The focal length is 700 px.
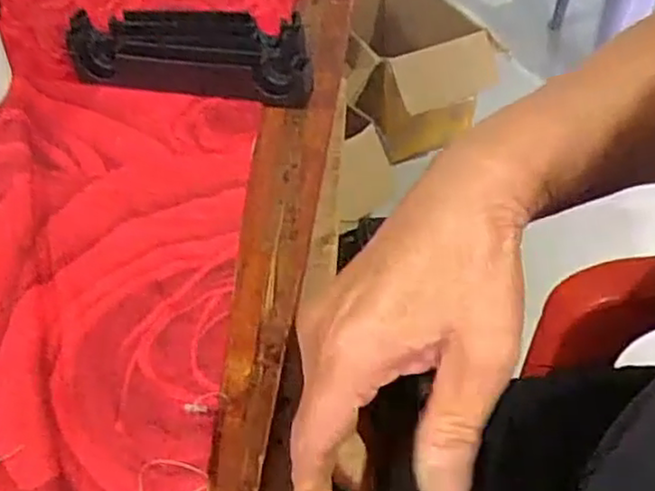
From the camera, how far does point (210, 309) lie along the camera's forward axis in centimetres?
39.4

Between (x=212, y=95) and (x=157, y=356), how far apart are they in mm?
240

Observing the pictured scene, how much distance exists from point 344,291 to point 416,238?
0.033 metres

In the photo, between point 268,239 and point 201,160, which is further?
point 201,160

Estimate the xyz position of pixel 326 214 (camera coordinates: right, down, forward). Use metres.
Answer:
(-0.001, -0.021, 0.474)

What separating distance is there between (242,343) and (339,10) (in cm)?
39.6

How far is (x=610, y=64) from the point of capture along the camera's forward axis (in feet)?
1.005

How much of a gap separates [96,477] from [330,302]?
15.7 centimetres

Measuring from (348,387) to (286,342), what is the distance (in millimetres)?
140

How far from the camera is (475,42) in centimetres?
109.9

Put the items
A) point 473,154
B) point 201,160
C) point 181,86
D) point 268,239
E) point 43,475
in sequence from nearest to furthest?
point 473,154
point 43,475
point 268,239
point 201,160
point 181,86

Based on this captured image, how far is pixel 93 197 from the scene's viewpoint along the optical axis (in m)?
0.467

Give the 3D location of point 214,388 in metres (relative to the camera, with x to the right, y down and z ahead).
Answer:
(-0.058, 0.073, 0.356)

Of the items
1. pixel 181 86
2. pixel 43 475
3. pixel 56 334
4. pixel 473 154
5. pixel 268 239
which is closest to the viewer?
pixel 473 154

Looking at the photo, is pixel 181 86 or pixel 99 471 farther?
pixel 181 86

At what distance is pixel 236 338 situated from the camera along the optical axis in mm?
379

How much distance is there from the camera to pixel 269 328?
0.387 metres

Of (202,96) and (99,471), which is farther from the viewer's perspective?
(202,96)

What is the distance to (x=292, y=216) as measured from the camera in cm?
44.9

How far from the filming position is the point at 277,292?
15.93 inches

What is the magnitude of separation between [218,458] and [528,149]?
0.200m

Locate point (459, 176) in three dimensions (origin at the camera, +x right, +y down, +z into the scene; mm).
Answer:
(49, -26, 260)

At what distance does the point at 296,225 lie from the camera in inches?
17.69
